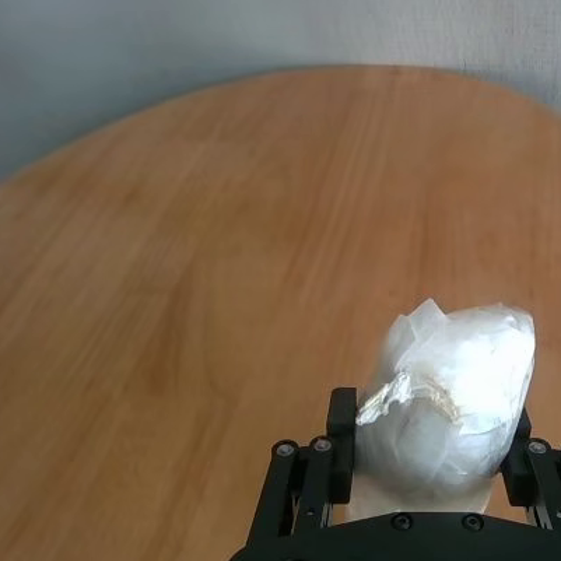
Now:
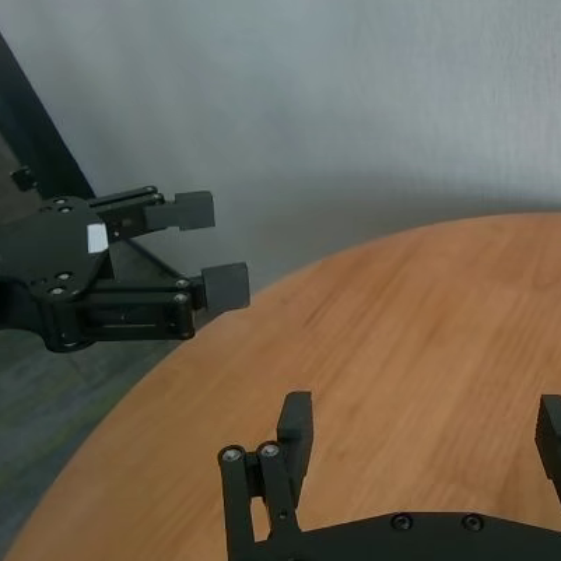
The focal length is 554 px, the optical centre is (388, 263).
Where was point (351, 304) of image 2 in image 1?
[61, 190]
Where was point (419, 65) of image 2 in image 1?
out of view
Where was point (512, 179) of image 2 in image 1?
[213, 59]
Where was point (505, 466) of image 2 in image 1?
[182, 269]
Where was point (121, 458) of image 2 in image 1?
out of view
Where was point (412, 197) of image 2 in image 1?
[143, 102]
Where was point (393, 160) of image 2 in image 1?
[112, 66]
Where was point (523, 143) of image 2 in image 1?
[208, 20]
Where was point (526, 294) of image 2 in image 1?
[214, 145]
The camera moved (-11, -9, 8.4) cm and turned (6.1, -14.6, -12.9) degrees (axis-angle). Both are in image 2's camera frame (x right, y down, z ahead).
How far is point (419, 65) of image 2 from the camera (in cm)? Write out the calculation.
In image 1: out of view, so can't triangulate
Depth ≈ 55.7 cm
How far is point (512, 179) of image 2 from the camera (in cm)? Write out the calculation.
In image 1: (213, 59)
Lens distortion: small
Corrected for the turn = (213, 59) rotated by (-6.1, 14.6, 12.9) degrees = (401, 113)
Shift in x = 401 - 512 = -111 px
Pixels from centre = 401 - 388 = 13 px
Depth = (focal length · move right - pixels from centre · move ahead) / shift = (554 · (-11) - 13 · 8.4) / (-111) = (-6094 - 109.2) / (-111) = -6203.2 / (-111) = 55.9 cm
